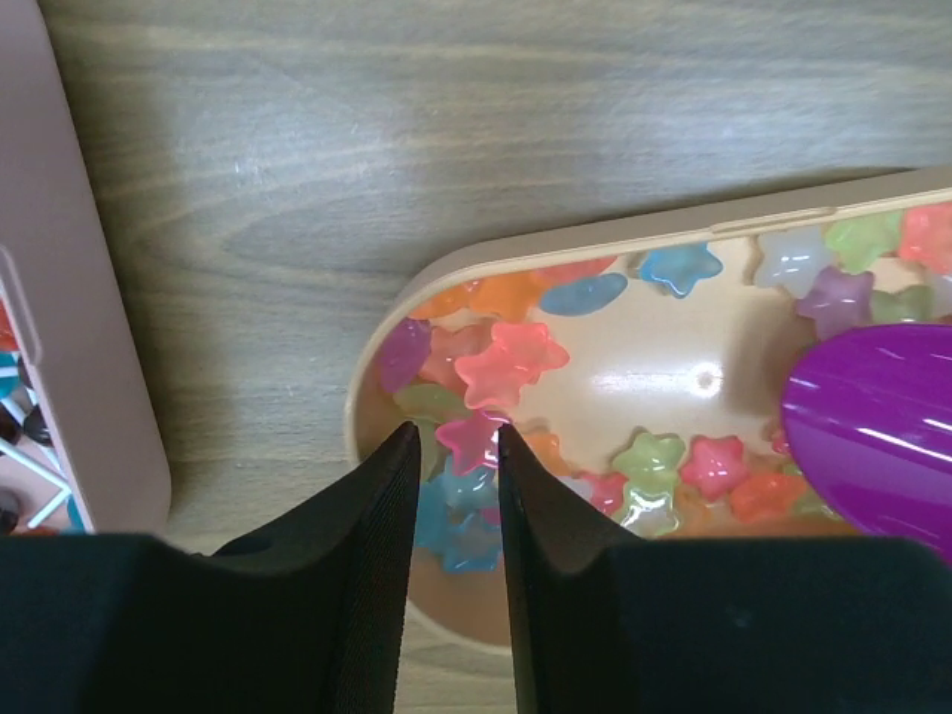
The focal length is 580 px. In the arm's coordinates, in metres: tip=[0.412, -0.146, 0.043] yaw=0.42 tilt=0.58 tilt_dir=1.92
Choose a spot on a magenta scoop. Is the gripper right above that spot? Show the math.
Magenta scoop: at (867, 397)
Where the gripper would land: (455, 410)
Gap right in the image ≈ 0.104 m
Gap up in the image ≈ 0.010 m
Image right, in the arm's axes = (cos(yaw), sin(yaw)) = (cos(0.42), sin(0.42)) = (0.913, 0.408)
Image up, in the arm's axes = (-sin(yaw), cos(yaw)) = (-0.408, 0.913)
Move = gap right × image right + gap up × image up = 0.104 × (0.913, 0.408) + 0.010 × (-0.408, 0.913) = (0.091, 0.052) m
New position = tip + move = (0.412, -0.146) + (0.091, 0.052) = (0.503, -0.094) m
Length of the move = √(0.091² + 0.052²) = 0.105 m
Lined up (within 0.02 m)? 0.105 ≥ 0.02, so no
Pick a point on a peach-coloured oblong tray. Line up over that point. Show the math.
Peach-coloured oblong tray: at (689, 368)
Where the gripper would land: (455, 410)
Gap right in the image ≈ 0.069 m
Gap up in the image ≈ 0.010 m
Image right, in the arm's axes = (cos(yaw), sin(yaw)) = (cos(0.42), sin(0.42)) = (0.913, 0.408)
Image up, in the arm's axes = (-sin(yaw), cos(yaw)) = (-0.408, 0.913)
Move = gap right × image right + gap up × image up = 0.069 × (0.913, 0.408) + 0.010 × (-0.408, 0.913) = (0.059, 0.037) m
New position = tip + move = (0.412, -0.146) + (0.059, 0.037) = (0.471, -0.109) m
Length of the move = √(0.059² + 0.037²) = 0.070 m
Already lined up (within 0.02 m)? 0.070 ≥ 0.02, so no
